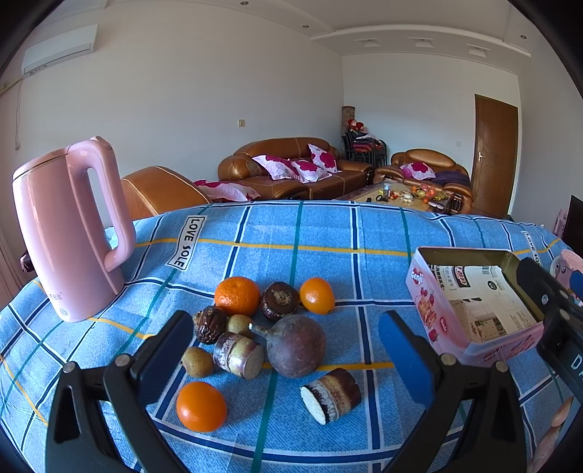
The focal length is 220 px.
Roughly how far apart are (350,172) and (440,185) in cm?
137.1

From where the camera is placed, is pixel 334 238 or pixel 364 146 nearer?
pixel 334 238

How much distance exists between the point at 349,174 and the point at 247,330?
297.0 centimetres

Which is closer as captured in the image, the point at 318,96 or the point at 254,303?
the point at 254,303

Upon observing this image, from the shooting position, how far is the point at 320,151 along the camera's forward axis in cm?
291.1

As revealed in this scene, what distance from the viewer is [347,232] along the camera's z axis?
0.977ft

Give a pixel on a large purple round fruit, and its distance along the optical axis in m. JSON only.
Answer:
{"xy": [296, 345], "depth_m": 0.143}

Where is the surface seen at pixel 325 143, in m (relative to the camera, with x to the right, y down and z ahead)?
(0.642, -1.688, 3.237)

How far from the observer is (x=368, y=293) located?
0.242 meters

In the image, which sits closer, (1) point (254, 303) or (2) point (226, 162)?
(1) point (254, 303)

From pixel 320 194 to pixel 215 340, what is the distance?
2.206 metres

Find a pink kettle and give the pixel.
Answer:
(69, 229)

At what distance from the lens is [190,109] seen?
6.108 feet

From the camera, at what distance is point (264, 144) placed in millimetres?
2496

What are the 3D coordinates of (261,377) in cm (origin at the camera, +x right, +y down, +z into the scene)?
(-2.0, 10.5, 16.1)

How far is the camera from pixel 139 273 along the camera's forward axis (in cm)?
28.6

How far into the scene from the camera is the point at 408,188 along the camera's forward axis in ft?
6.097

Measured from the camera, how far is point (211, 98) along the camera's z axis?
6.474 ft

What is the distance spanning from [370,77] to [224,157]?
3378 mm
